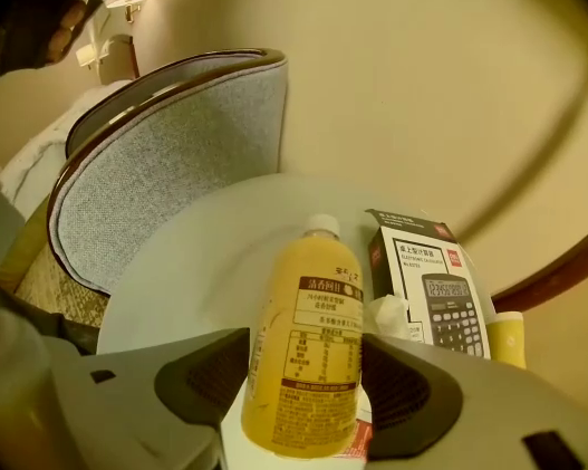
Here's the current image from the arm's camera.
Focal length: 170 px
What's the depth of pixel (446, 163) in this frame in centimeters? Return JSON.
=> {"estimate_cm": 34.2}
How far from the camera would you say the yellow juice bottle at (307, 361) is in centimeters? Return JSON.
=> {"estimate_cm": 6.0}
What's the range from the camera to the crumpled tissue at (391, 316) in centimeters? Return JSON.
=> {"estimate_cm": 10.4}
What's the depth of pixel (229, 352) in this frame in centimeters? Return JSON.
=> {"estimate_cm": 6.4}
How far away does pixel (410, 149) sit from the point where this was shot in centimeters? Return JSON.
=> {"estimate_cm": 38.6}
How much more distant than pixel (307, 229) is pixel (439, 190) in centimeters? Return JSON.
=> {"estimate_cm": 28.9}
